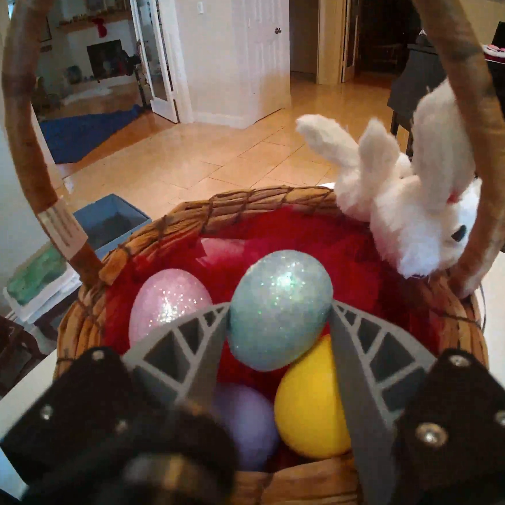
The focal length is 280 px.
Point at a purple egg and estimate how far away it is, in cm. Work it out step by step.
Position in the image: (242, 420)
Edges: (228, 382), (268, 459)
Size in the image = √((268 - 228)² + (459 - 382)²) = 87 px
Physical size ≈ 3.5 cm
Depth = focal length · physical size / size in the image = 280 · 3.5 / 87 = 11.3 cm
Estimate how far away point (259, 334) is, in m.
0.107
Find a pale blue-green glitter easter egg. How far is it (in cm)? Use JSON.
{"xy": [280, 306], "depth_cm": 10.7}
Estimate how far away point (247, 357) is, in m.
0.110
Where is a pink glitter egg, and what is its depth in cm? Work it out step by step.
Position in the image: (166, 307)
Edges: (130, 317), (199, 281)
Size in the image = √((199 - 130)² + (317 - 281)²) = 78 px
Physical size ≈ 3.4 cm
Depth = focal length · physical size / size in the image = 280 · 3.4 / 78 = 12.2 cm
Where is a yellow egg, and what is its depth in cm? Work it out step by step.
Position in the image: (311, 400)
Edges: (299, 359), (318, 459)
Size in the image = √((318 - 299)² + (459 - 359)²) = 102 px
Physical size ≈ 3.8 cm
Depth = focal length · physical size / size in the image = 280 · 3.8 / 102 = 10.4 cm
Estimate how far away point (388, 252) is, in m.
0.162
